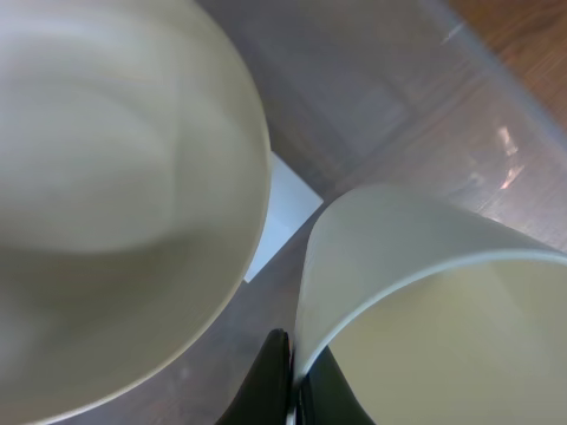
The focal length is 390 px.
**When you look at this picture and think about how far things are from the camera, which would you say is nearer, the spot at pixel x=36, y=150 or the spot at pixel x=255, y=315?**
The spot at pixel x=36, y=150

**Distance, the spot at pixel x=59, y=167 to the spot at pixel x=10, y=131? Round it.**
3 centimeters

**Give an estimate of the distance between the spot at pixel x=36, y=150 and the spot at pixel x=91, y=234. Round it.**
5 centimeters

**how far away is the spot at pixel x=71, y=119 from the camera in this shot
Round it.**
21 centimeters

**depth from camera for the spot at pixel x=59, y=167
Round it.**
20 centimeters

